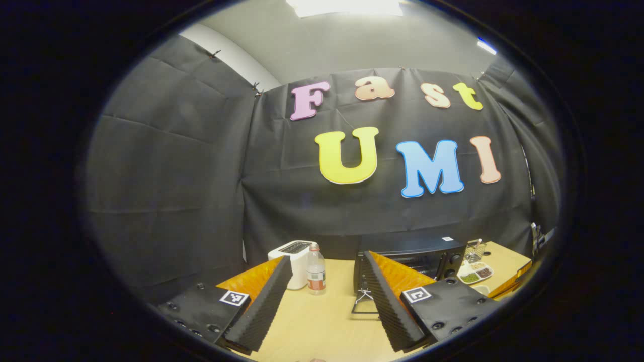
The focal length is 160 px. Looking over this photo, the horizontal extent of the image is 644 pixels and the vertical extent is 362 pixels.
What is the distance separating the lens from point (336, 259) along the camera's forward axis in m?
0.781

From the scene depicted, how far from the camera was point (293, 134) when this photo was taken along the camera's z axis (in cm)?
96.7

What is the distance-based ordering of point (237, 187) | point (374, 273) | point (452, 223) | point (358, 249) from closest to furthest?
point (374, 273) < point (358, 249) < point (452, 223) < point (237, 187)

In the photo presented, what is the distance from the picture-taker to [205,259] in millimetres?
572

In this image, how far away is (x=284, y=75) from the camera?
207.1cm

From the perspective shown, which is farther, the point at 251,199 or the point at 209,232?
the point at 251,199

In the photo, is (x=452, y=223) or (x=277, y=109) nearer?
(x=452, y=223)

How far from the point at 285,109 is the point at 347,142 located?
0.571 metres

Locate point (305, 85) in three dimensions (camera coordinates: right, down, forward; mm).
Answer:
(-134, -876, 1037)

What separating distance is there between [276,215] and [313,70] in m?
2.495

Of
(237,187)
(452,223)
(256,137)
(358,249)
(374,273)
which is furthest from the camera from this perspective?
(256,137)

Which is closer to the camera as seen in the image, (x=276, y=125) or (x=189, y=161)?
(x=189, y=161)

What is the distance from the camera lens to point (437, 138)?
26.91 inches

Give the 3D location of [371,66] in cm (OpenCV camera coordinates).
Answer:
(73.3, -201.6, 170.7)

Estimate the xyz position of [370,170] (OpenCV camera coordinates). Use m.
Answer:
(0.240, -0.076, 0.772)

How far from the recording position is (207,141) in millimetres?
711

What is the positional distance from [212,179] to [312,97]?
0.886 metres

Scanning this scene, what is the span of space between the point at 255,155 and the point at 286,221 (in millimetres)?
519

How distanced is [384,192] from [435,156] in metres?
0.362

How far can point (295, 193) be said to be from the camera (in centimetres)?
88.1

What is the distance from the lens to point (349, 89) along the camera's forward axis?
91.0 cm

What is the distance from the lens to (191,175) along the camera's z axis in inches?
24.08

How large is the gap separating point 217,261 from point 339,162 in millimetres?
906
